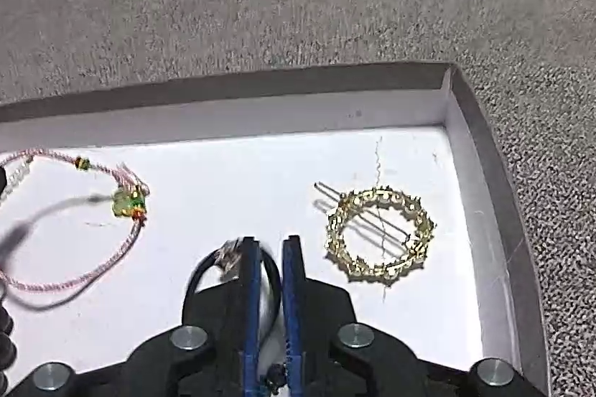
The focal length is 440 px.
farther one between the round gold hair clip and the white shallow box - the white shallow box
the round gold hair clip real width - 0.040 metres
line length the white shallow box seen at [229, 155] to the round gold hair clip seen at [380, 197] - 0.077 metres
